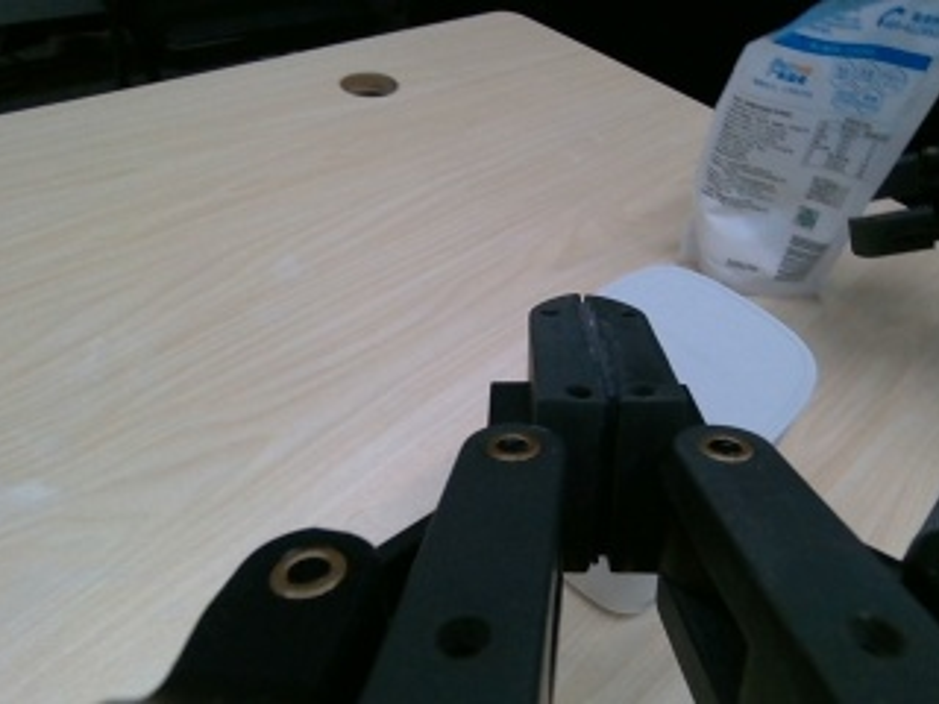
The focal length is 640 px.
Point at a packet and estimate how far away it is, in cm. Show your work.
Pixel: (840, 80)
Edges: (737, 66), (891, 162)
Size in pixels = sqrt((891 - 737)**2 + (162 - 66)**2) = 181 px
Physical size ~ 9.7 cm
Depth = focal length * physical size / size in pixels = 640 * 9.7 / 181 = 34.3 cm
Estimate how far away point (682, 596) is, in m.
0.08
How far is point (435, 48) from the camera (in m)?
0.62
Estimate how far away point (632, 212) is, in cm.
46.3
